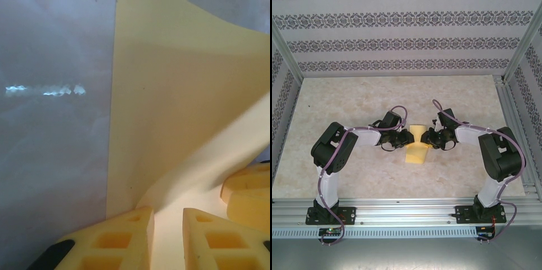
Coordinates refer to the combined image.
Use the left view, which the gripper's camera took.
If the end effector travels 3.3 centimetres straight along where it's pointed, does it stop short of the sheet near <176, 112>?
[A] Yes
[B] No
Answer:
B
